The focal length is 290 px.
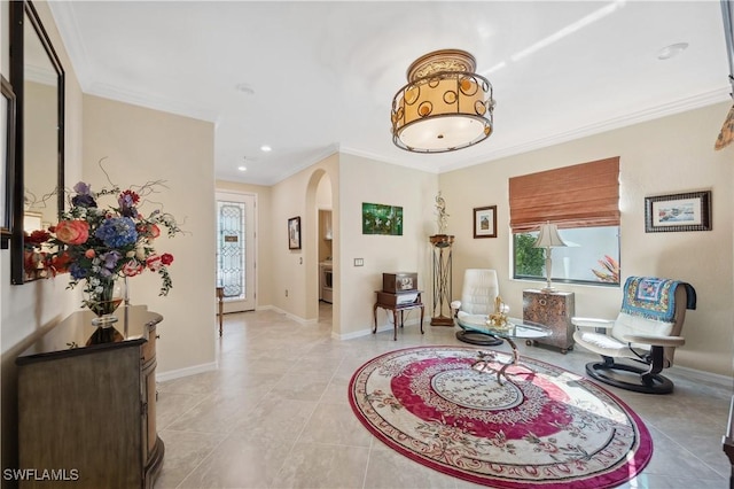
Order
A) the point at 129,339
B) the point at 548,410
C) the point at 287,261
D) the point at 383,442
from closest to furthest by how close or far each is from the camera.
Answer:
the point at 129,339
the point at 383,442
the point at 548,410
the point at 287,261

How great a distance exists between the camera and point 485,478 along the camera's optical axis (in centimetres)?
168

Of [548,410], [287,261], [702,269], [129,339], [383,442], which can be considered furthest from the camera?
[287,261]

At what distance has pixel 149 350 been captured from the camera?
166cm

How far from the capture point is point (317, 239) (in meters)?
5.16

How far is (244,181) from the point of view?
20.0ft

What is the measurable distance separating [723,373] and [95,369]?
4.89 m

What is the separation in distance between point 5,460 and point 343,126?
11.7ft

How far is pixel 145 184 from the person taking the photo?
2.84m

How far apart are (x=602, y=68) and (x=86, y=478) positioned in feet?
14.0

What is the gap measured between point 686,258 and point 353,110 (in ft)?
12.3

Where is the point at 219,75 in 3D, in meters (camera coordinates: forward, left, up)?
(2.53, 1.28, 1.46)

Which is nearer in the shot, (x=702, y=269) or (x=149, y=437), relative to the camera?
(x=149, y=437)

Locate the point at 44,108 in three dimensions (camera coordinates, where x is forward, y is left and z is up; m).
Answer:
(1.62, 1.79, 0.75)

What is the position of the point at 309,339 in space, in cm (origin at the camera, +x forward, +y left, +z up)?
(429, 85, -139)

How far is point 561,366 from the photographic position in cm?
320

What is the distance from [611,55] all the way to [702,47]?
62cm

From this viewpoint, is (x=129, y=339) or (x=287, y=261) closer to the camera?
(x=129, y=339)

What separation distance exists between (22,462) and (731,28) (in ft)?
13.9

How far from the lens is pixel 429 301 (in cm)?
533

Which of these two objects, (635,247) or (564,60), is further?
(635,247)

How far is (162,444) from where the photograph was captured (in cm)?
182

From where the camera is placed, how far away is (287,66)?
239 centimetres
